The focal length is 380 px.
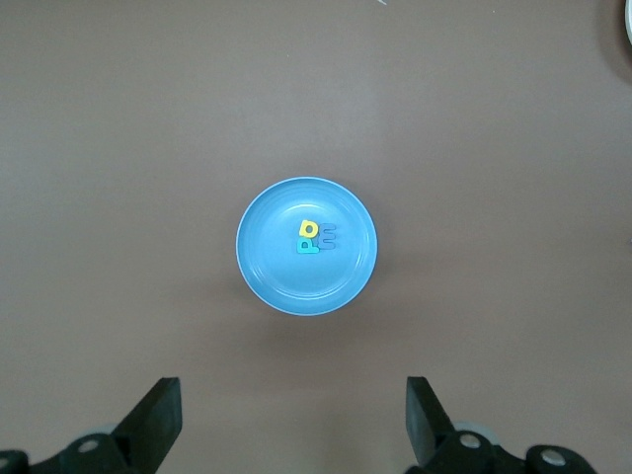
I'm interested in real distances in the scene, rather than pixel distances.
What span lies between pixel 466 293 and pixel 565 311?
158 millimetres

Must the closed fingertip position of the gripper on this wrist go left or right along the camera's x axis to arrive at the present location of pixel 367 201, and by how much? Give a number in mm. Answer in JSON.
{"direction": "right", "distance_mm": 80}

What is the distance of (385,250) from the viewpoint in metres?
0.560

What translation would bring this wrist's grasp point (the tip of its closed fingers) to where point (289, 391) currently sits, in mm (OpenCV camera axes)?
(-35, 170, 426)

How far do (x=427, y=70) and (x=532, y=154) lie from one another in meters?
0.193

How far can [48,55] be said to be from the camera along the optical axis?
51.4 centimetres

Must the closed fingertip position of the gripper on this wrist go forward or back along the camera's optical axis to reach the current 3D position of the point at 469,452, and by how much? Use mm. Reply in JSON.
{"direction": "back", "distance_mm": 65}

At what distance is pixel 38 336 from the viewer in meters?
0.571

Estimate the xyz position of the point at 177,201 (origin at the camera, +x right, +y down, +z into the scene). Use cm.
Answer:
(-20.2, -5.6, 54.5)

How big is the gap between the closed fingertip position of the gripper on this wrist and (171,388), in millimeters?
51

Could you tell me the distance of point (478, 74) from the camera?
526mm

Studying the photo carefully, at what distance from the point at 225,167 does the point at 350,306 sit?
271 mm

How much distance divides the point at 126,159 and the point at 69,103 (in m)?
0.106

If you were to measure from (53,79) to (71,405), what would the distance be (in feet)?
1.578

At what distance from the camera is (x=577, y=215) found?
559 millimetres

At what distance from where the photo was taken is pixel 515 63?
52.5cm

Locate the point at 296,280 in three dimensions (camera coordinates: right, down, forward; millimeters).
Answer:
(-32, 57, 556)

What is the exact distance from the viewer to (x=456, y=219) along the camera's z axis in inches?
21.90

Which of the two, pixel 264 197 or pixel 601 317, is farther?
pixel 601 317

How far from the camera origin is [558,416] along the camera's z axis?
1.979ft

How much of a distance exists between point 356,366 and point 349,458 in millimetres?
158

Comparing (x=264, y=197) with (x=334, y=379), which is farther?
(x=334, y=379)

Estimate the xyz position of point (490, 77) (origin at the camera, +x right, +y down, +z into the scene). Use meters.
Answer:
(0.238, -0.227, 0.527)

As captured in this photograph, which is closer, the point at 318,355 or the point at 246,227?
the point at 246,227

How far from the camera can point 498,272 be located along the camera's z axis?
56.8 cm
